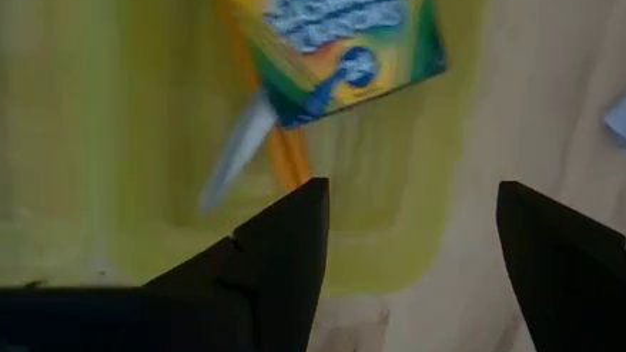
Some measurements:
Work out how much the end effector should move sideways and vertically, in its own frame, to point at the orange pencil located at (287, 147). Left 5.3 centimetres, then down 2.6 centimetres
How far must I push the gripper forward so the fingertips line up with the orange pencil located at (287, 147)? Approximately 9.8 centimetres
